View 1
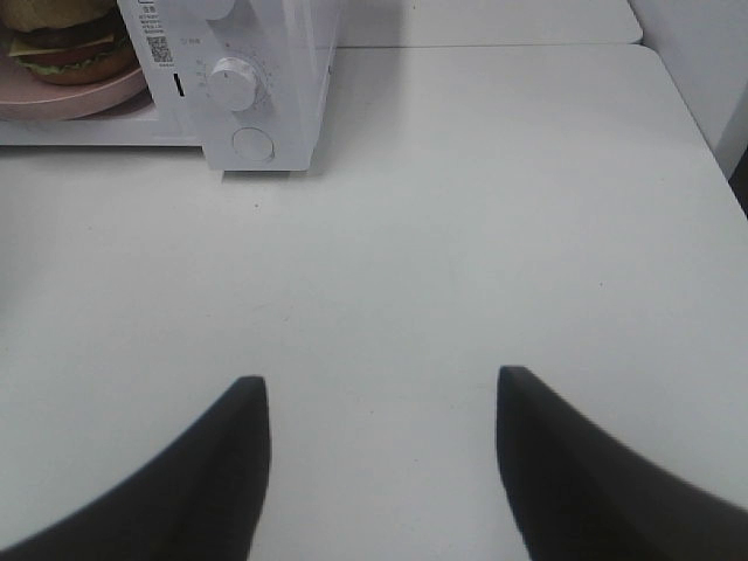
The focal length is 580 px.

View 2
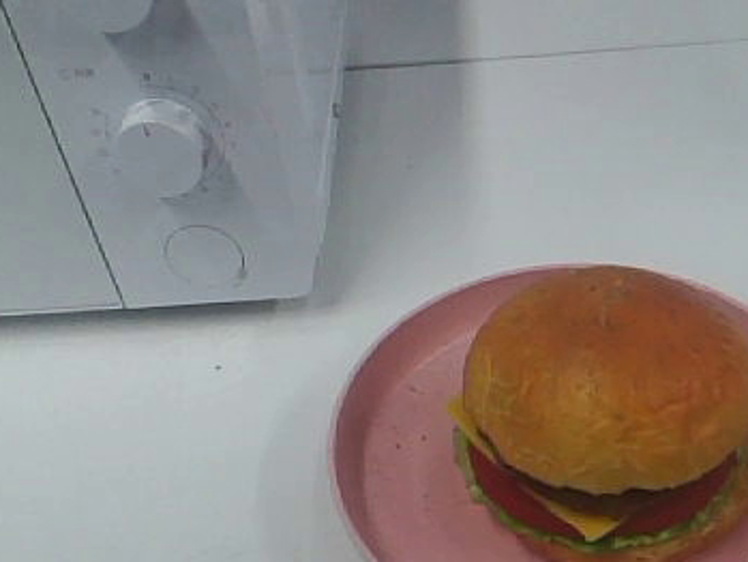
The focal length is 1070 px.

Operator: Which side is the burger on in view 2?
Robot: right
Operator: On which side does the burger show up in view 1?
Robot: left
